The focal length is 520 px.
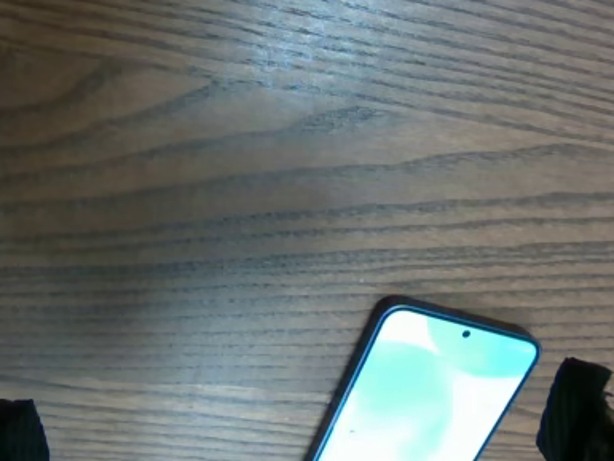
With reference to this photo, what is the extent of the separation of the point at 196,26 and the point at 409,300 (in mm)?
128

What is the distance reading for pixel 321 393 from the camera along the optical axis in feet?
0.72

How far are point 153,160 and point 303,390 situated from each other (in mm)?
113

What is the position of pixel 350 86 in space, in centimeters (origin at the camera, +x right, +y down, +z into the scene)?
(1.4, -4.8, 17.5)

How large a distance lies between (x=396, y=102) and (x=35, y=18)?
0.382ft

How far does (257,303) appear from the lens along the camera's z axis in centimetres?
19.8

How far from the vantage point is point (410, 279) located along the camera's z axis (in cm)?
20.7

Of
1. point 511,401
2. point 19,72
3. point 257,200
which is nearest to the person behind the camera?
point 19,72

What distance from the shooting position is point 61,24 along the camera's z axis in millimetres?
152

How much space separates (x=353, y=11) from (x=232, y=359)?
0.14m

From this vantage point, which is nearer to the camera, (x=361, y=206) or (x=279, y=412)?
(x=361, y=206)

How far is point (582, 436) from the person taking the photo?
89mm

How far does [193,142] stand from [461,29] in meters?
0.10

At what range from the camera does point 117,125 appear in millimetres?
165

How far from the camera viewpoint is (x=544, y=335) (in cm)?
23.1

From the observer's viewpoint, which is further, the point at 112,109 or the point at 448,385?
the point at 448,385

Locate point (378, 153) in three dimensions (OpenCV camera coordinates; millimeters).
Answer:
(25, -27, 186)

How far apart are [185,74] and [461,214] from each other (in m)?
0.11

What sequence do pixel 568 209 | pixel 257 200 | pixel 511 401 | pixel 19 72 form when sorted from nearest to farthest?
pixel 19 72, pixel 257 200, pixel 568 209, pixel 511 401

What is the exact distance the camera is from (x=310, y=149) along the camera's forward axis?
18.0cm

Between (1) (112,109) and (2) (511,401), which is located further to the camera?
(2) (511,401)

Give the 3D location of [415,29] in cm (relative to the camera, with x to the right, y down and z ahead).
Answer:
(3.5, -6.5, 17.2)

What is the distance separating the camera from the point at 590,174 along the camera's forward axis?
20.5 cm
